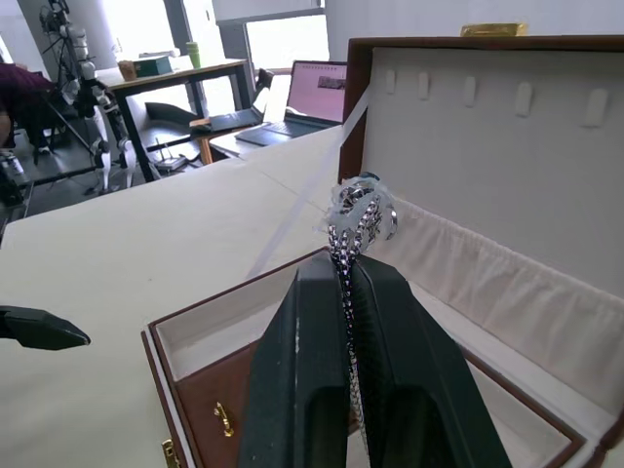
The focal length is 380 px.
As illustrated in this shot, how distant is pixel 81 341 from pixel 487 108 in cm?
29.2

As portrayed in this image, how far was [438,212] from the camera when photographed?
0.847ft

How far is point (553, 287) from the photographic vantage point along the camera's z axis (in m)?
0.200

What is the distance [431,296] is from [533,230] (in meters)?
0.089

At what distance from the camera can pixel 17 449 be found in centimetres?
26.8

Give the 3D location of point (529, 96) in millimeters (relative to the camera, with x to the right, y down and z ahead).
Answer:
(113, -70, 193)

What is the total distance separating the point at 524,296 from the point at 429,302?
67mm

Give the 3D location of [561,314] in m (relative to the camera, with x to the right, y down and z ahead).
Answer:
(0.133, 0.044, 0.199)

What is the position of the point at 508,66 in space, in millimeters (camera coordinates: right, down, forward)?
(105, -88, 199)

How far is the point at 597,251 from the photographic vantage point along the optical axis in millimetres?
180

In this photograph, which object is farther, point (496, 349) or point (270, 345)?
point (496, 349)

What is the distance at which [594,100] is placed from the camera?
169 mm

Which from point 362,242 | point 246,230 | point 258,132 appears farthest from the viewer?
point 258,132

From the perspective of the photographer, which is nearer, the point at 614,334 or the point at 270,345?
the point at 270,345

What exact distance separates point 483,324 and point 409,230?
0.267 feet

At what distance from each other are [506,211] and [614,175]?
5.6cm

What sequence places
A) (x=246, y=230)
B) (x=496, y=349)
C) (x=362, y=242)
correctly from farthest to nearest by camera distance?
(x=246, y=230) > (x=496, y=349) > (x=362, y=242)

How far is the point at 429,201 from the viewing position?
262 millimetres

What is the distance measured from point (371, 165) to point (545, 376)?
0.604ft

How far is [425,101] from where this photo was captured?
0.819ft

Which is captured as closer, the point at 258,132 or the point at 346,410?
the point at 346,410

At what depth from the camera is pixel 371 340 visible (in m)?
0.069

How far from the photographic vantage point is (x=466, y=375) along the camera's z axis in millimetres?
63
